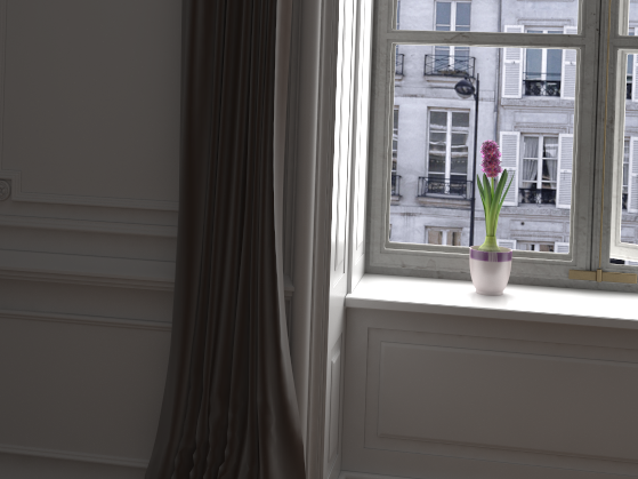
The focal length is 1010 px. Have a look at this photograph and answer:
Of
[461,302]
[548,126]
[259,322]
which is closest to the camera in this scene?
[259,322]

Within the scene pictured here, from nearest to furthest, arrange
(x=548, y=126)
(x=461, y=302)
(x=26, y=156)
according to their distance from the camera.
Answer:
(x=26, y=156) < (x=461, y=302) < (x=548, y=126)

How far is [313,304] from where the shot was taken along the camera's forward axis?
2751 mm

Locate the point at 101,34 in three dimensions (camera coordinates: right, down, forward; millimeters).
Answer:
(-612, -568, 2768)

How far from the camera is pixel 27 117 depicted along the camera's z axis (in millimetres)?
2840

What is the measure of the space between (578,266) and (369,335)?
72 centimetres

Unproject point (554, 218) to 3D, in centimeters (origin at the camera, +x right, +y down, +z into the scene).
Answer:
(141, -13, 614)

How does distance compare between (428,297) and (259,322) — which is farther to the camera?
(428,297)

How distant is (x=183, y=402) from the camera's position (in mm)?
2753

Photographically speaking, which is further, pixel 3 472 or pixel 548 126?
pixel 548 126

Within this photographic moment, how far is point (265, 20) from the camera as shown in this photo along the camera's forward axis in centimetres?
258

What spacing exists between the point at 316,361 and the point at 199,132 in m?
0.69

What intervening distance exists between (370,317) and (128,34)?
1112mm

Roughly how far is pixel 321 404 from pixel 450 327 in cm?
50

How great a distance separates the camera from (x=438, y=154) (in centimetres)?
615

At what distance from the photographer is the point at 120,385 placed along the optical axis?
2902 mm

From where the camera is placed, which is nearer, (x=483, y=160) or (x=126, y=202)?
(x=126, y=202)

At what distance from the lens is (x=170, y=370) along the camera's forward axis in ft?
9.08

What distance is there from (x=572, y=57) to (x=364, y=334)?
3.44 metres

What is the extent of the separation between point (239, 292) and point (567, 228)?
3.85 meters

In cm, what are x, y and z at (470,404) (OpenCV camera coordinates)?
(45, 48, 311)

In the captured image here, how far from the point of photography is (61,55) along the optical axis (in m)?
2.80

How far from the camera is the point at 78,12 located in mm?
2768
